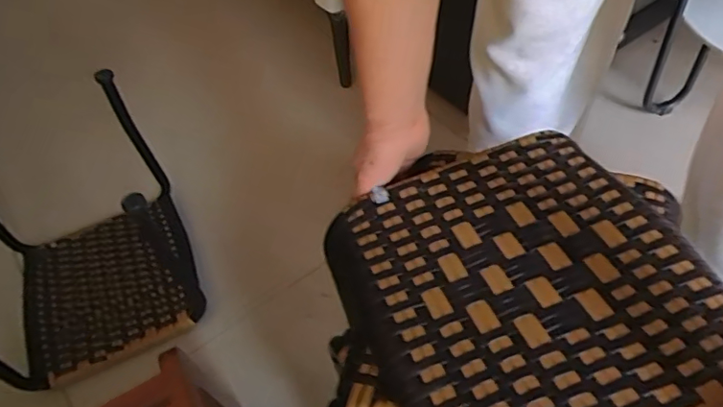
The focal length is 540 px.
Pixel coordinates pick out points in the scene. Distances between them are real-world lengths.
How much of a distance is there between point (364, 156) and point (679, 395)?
0.980 feet

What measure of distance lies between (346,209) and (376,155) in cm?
6.0

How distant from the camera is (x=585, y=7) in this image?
0.534 m

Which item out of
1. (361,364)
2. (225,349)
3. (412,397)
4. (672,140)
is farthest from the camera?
(672,140)

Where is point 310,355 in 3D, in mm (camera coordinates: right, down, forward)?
(-77, 231, 825)

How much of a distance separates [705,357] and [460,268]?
0.178 m

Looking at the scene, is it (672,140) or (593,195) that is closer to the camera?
(593,195)

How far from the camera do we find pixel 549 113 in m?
0.667

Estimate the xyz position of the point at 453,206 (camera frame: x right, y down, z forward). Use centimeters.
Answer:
(8.2, 0.3, 47.9)

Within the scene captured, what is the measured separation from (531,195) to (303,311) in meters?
0.489

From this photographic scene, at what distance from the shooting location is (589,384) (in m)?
0.362

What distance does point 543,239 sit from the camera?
0.448m

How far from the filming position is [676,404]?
0.346m

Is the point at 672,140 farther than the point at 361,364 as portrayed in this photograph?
Yes

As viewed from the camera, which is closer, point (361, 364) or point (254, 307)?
point (361, 364)

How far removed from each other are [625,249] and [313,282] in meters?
0.559

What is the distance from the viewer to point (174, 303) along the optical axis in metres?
0.869

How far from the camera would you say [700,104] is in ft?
3.595

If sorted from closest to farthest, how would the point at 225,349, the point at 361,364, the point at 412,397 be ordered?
the point at 412,397 < the point at 361,364 < the point at 225,349

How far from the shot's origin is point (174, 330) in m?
0.852

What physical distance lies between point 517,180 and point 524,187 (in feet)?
0.034

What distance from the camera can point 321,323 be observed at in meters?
0.853

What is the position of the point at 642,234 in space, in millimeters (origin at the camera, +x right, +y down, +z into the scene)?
(231, 25, 438)
